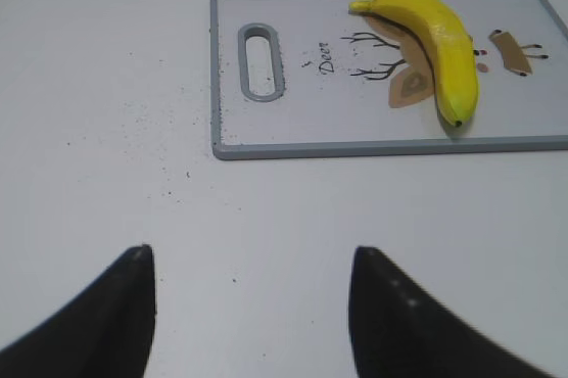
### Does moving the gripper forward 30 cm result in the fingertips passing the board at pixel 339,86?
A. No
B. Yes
A

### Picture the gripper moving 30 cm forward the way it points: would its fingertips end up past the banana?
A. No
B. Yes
A

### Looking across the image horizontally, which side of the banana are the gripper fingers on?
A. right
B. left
B

